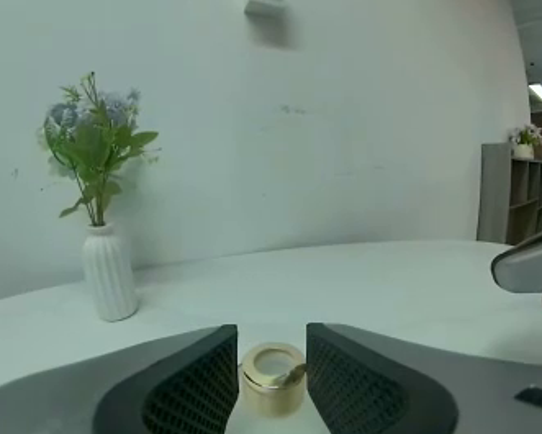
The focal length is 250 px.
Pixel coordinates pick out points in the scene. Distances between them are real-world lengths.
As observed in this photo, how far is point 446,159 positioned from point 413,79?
11.25 inches

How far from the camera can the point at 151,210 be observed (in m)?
0.434

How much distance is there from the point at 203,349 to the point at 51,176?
48.1 cm

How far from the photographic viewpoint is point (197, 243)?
1.567 feet

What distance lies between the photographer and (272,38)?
458 mm

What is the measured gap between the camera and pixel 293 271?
43.3 centimetres

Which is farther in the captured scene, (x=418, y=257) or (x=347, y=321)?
(x=418, y=257)

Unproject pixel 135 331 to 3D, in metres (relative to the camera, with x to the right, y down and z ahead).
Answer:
(-0.162, 0.139, 0.260)

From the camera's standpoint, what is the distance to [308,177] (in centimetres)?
54.3

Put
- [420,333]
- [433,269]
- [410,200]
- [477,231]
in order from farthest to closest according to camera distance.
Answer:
[477,231] → [410,200] → [433,269] → [420,333]

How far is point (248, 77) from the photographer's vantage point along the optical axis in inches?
17.95

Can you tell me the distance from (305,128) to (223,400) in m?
0.520

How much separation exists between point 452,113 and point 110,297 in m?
1.029

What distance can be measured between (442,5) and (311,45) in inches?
26.50

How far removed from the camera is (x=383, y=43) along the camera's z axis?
0.558 meters

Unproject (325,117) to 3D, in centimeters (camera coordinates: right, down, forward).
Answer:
(12.4, -22.7, 53.3)

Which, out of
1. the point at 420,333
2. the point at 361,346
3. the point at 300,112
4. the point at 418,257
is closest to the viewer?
the point at 361,346

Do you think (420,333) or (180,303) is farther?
(180,303)

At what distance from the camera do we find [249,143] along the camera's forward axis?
0.482 meters

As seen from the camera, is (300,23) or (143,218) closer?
(143,218)

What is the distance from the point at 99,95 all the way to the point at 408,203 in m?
0.752

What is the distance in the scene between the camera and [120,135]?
28.6cm

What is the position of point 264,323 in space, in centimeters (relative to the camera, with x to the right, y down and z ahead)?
(-0.7, 12.9, 28.8)
